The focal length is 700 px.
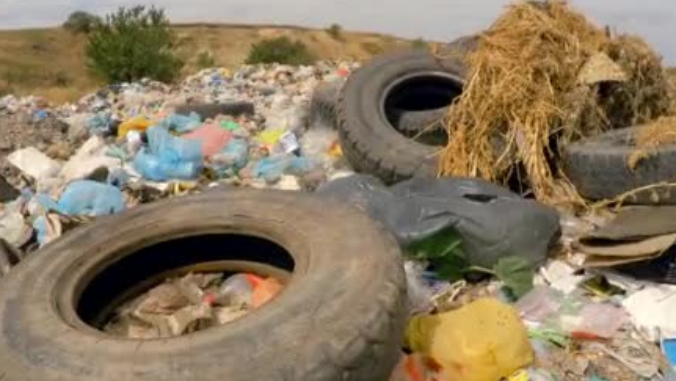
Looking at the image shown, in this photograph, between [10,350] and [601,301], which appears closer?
[10,350]

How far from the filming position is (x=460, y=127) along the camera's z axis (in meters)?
4.30

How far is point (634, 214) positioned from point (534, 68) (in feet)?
4.10

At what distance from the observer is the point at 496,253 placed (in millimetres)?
3308

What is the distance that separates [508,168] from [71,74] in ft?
90.5

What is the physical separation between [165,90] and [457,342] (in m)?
6.73

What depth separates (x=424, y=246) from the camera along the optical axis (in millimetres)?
3327

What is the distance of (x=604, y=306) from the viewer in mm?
3019

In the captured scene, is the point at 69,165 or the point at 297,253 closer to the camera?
the point at 297,253

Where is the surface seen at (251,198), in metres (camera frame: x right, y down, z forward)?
(-0.38, 0.03, 3.10)

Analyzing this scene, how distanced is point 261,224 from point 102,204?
5.85 ft

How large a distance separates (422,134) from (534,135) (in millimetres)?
979

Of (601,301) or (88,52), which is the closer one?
(601,301)

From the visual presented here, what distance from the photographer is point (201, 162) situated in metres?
4.92

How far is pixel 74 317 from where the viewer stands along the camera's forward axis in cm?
246

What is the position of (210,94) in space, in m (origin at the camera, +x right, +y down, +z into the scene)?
(-1.43, -1.08, 7.85)

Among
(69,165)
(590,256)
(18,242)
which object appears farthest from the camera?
(69,165)

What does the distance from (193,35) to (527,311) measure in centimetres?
3442

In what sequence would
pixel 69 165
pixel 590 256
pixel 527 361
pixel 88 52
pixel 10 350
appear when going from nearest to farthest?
pixel 10 350 < pixel 527 361 < pixel 590 256 < pixel 69 165 < pixel 88 52

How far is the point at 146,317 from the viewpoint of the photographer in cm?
292

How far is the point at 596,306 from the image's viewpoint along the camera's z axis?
3.02m

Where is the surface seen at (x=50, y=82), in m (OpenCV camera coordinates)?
(-10.40, -3.92, 24.90)

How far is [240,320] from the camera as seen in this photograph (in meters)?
2.21
